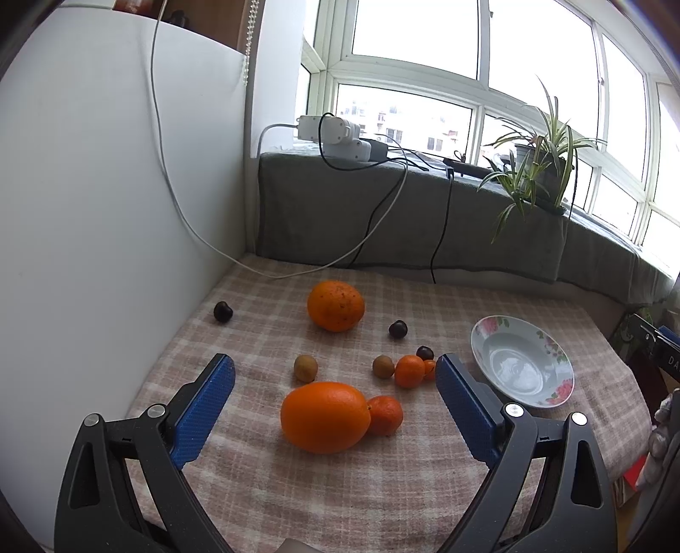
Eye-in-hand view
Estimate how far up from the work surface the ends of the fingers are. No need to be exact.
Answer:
About 14 centimetres
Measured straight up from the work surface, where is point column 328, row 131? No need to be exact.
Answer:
About 24 centimetres
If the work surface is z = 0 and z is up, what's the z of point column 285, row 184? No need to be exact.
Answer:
About 14 centimetres
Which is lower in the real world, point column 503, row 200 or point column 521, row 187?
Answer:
Point column 503, row 200
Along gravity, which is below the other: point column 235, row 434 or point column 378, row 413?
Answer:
Point column 235, row 434
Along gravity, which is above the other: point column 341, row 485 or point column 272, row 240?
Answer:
Point column 272, row 240
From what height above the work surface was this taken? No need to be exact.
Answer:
About 23 centimetres
